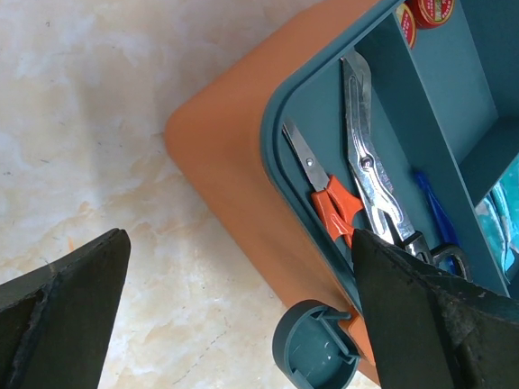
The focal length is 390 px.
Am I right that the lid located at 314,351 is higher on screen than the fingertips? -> nope
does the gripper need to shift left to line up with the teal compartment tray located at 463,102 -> nope
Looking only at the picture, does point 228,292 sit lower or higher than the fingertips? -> lower
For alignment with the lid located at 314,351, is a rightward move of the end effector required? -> yep
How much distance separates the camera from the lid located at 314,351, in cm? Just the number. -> 17.2
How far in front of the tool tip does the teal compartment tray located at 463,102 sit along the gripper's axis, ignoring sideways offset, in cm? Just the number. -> 8.7
